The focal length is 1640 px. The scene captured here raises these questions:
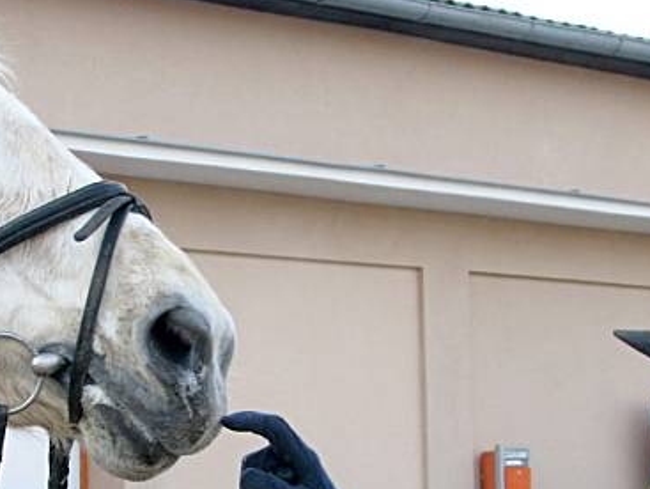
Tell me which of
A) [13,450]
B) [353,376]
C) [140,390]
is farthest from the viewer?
[353,376]

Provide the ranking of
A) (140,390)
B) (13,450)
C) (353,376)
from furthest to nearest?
(353,376), (13,450), (140,390)

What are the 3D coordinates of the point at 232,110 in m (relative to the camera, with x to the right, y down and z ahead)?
(-0.70, -1.01, 12.40)

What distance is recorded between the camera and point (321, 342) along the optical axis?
12975mm

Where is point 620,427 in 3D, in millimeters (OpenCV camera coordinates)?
(2724, 1691, 15166)

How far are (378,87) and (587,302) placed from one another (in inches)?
124

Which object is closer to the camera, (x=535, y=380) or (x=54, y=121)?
(x=54, y=121)

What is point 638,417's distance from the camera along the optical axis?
50.2 feet

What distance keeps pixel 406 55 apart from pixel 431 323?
221cm

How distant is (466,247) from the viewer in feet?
46.2

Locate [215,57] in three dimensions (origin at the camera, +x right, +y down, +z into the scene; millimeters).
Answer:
(-826, -1399, 12368)

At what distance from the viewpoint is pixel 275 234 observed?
1268 centimetres

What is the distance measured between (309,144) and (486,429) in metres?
3.11

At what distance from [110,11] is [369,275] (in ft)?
10.4

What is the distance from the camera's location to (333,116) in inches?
513

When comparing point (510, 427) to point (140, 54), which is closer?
point (140, 54)

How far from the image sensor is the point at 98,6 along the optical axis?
1170 cm

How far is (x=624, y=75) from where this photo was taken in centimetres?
1512

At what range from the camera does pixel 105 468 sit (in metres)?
2.40

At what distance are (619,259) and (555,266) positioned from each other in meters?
0.79

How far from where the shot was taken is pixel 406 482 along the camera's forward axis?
1351 cm

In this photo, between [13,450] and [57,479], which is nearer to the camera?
[57,479]

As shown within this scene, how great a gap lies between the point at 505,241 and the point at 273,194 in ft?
8.59
